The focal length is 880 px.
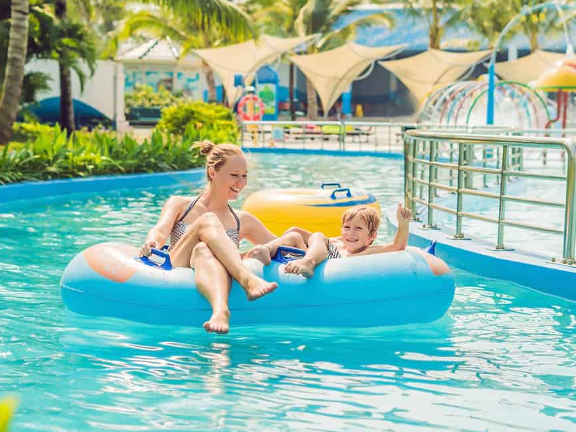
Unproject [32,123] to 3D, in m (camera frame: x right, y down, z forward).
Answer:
(-6.27, -2.28, 21.70)

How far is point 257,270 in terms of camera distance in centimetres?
505

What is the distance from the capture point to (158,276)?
5.16 metres

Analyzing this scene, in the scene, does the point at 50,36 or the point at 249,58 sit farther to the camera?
the point at 249,58

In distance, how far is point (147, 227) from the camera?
9930 mm

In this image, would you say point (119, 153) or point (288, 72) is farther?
point (288, 72)

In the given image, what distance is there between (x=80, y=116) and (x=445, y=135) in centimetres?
2361

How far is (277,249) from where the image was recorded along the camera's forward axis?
17.3 ft

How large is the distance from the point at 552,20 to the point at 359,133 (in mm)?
23083

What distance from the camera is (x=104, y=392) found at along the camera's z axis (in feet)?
13.5

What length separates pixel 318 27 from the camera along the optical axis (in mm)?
38226

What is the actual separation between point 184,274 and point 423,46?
134ft

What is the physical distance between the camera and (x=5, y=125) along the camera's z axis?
54.5 feet

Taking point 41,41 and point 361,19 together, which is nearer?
point 41,41

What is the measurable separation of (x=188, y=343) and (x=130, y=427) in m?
1.32

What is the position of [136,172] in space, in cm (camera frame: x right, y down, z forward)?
(-255, -73, 1480)

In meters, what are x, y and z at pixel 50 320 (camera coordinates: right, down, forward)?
(-1.50, 0.66, 5.57)

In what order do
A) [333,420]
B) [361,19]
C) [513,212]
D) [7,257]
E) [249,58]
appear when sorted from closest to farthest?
1. [333,420]
2. [7,257]
3. [513,212]
4. [249,58]
5. [361,19]

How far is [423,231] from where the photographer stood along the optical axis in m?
7.97

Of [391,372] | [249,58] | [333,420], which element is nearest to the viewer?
[333,420]

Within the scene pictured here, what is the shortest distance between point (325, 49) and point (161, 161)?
25.2 metres

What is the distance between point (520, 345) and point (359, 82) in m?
45.4

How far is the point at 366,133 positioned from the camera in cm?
2478
